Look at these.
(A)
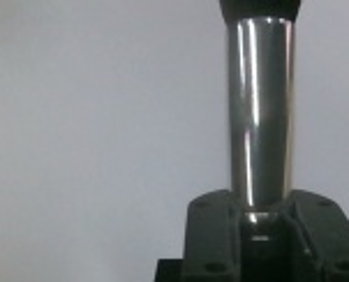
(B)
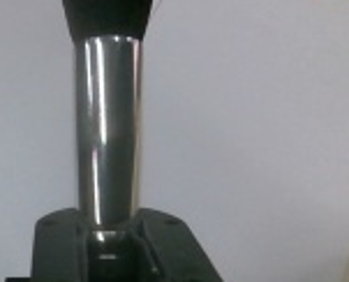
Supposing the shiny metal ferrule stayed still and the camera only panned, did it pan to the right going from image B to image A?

no

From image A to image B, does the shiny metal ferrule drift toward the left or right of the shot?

left

